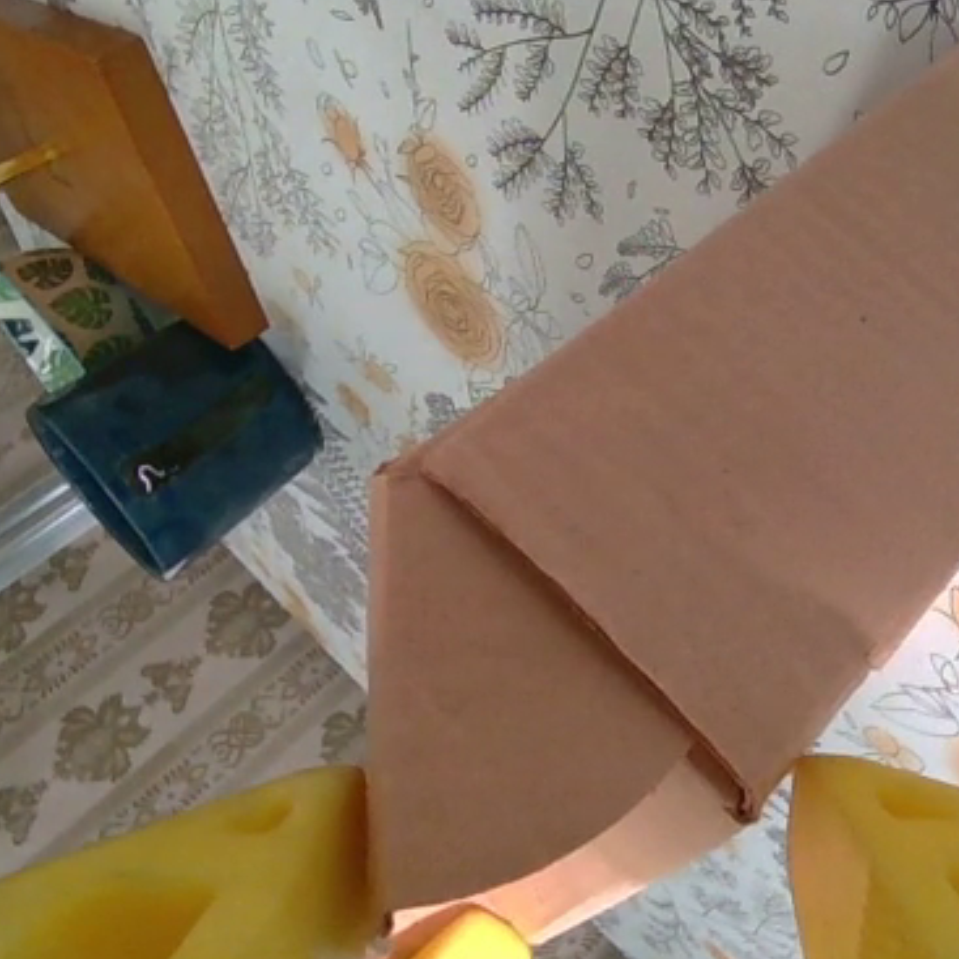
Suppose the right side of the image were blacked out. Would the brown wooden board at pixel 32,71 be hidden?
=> no
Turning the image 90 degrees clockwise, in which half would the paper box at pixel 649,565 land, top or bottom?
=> bottom
